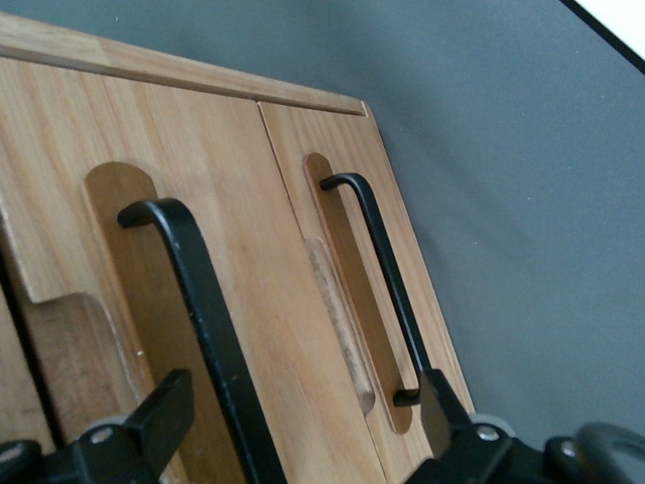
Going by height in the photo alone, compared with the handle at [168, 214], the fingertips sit lower.
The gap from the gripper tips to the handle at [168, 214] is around 0.08 m.
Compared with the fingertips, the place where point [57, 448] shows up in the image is lower.
